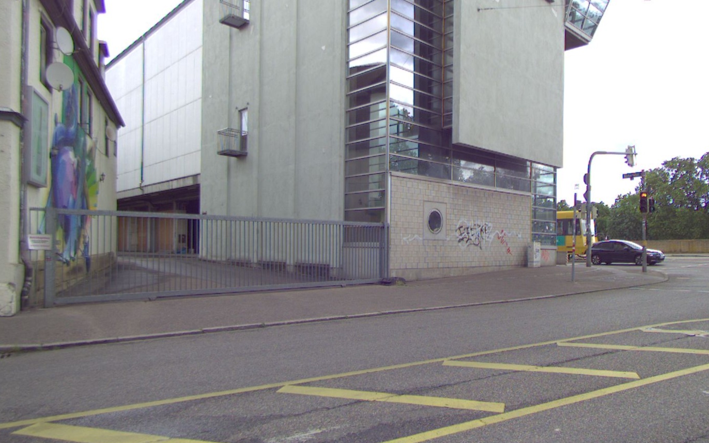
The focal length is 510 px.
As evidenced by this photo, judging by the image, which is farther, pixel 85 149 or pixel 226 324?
pixel 85 149

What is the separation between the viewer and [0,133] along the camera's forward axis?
996 cm

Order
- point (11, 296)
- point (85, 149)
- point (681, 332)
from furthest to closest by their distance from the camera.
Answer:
1. point (85, 149)
2. point (11, 296)
3. point (681, 332)

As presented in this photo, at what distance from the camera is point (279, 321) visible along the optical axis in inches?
381

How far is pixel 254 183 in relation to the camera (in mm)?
23796

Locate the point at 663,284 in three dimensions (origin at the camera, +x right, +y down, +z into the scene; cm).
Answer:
(926, 180, 1457)

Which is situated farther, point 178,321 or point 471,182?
point 471,182

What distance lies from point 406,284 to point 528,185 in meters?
11.3

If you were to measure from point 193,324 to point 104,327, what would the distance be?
138cm

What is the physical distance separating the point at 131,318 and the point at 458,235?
13.5 meters

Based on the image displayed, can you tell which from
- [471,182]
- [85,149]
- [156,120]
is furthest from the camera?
[156,120]

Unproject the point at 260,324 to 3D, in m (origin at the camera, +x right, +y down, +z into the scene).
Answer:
(-1.71, 1.81, 9.42)

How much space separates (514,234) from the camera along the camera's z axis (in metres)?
22.9

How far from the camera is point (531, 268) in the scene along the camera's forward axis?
20189 mm

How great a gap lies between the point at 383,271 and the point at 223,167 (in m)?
12.5

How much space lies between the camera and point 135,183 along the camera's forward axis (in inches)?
1597

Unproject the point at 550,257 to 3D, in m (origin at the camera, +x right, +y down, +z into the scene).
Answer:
(9.89, 1.72, 24.98)

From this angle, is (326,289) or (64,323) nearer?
(64,323)

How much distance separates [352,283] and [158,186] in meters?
25.7

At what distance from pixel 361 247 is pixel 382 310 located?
7.46 m

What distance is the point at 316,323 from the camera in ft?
30.2

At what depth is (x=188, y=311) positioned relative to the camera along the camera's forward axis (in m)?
10.1

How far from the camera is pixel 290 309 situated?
1065 cm
